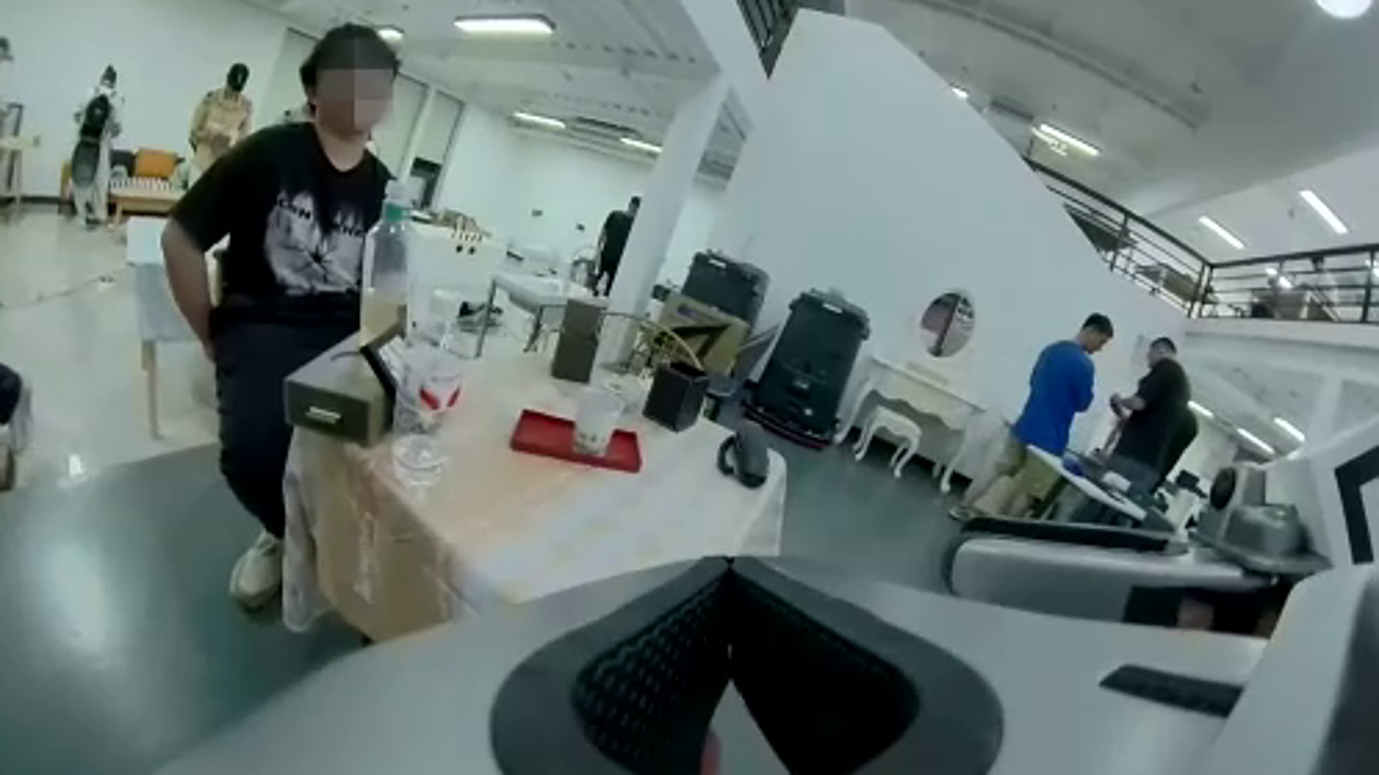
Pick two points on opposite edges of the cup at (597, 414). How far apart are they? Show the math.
Physical size: about 10.5 cm
Endpoints: (584, 454), (606, 389)
Size in the image = sqrt((606 - 584)^2 + (454 - 389)^2) = 69 px
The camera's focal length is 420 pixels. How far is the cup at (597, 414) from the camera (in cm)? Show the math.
Distance from the camera = focal length * physical size / size in the image = 420 * 10.5 / 69 = 63.9 cm
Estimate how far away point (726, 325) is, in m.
2.671
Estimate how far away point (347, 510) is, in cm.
40.6
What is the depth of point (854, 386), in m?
3.232
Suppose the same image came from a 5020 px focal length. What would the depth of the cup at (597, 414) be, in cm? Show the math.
Distance from the camera = focal length * physical size / size in the image = 5020 * 10.5 / 69 = 763.9 cm
